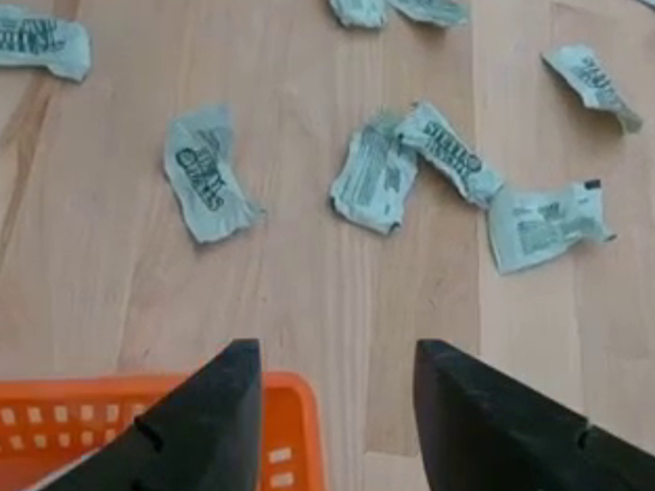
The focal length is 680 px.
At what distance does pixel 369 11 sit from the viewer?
32.6 centimetres

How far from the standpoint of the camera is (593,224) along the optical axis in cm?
30.9

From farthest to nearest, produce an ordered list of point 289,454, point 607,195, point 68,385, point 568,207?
1. point 607,195
2. point 568,207
3. point 289,454
4. point 68,385

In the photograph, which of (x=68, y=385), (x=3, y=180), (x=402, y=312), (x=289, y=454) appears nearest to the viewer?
(x=68, y=385)

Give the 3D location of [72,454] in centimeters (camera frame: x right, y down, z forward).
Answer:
(-8.3, 6.8, 21.2)

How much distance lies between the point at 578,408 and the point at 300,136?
16.0 cm

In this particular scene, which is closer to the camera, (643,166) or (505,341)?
(505,341)

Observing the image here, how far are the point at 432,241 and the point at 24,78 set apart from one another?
7.09 inches

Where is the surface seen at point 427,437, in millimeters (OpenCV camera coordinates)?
(14, 28, 99)

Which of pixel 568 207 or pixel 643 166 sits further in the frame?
pixel 643 166

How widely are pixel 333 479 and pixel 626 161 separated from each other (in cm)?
21.8

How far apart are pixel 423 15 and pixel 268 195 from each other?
132mm

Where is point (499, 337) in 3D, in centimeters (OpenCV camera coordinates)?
(7.0, 3.8, 28.5)

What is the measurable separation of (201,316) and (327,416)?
5.9 centimetres

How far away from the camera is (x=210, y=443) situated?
0.069 m

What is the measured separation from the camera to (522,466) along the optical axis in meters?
0.071

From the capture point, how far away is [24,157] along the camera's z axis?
24.9cm

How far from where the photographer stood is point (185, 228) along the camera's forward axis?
259mm

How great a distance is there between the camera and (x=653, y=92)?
0.373 metres

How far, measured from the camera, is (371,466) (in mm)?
247

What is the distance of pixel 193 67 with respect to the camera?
28.9cm

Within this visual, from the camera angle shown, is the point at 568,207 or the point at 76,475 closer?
the point at 76,475

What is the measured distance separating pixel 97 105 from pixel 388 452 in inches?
6.94
